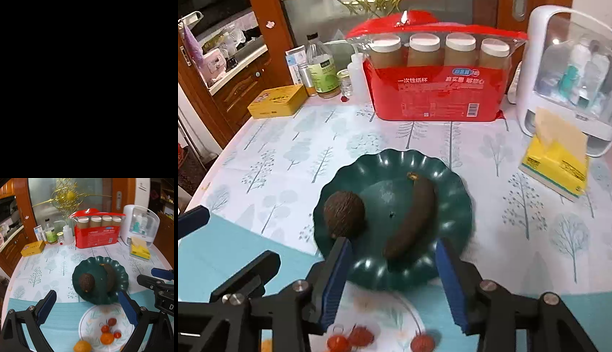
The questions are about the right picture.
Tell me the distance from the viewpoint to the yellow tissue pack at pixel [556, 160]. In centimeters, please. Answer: 31.2 cm
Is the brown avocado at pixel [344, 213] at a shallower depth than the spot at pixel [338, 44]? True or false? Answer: true
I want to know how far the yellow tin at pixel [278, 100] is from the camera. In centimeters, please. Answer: 55.0 cm
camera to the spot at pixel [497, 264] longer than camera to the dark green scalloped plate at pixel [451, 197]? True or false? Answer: false
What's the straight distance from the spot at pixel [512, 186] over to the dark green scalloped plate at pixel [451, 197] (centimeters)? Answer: 12.3 cm
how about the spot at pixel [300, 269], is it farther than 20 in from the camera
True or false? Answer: false
